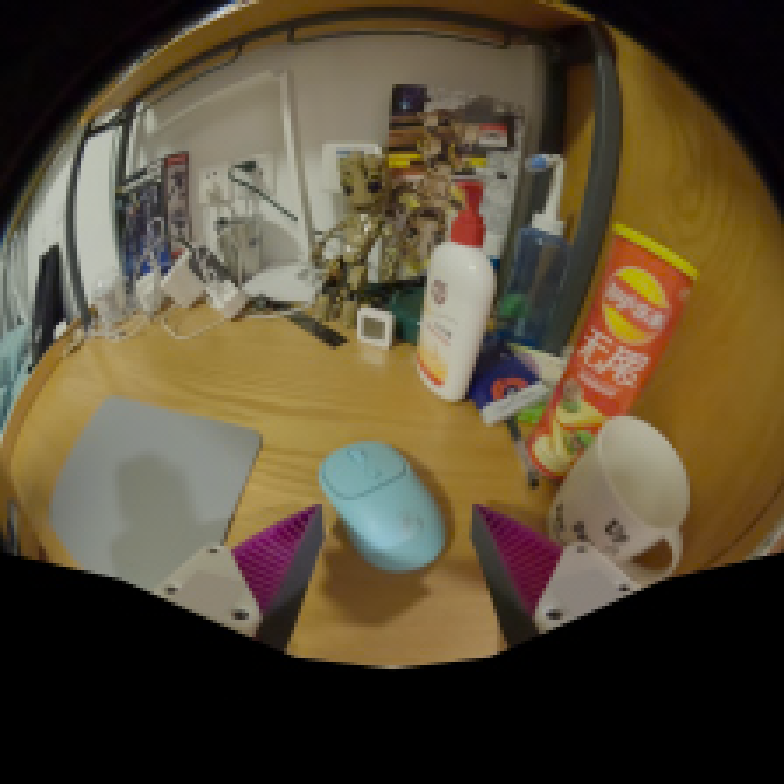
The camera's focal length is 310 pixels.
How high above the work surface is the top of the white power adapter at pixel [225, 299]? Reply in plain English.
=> Measured up from the work surface, the highest point of the white power adapter at pixel [225, 299] is at 44 mm.
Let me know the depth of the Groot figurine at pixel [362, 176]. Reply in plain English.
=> From the lens, the Groot figurine at pixel [362, 176] is about 316 mm away.
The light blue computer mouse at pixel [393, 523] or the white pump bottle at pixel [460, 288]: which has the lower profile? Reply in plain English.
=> The one that's less tall is the light blue computer mouse.
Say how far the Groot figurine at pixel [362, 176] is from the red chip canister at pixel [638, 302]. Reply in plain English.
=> The distance of the Groot figurine at pixel [362, 176] from the red chip canister at pixel [638, 302] is about 340 mm.
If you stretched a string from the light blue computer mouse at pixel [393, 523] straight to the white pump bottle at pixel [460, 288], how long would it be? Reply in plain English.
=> The 3D distance between the light blue computer mouse at pixel [393, 523] and the white pump bottle at pixel [460, 288] comes to 178 mm.
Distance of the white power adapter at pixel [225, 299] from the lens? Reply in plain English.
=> Looking through the camera, the white power adapter at pixel [225, 299] is about 375 mm away.
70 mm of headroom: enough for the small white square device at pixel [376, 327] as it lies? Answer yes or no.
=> Yes.
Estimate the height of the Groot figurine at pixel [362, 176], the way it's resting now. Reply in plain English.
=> The Groot figurine at pixel [362, 176] stands 216 mm high.
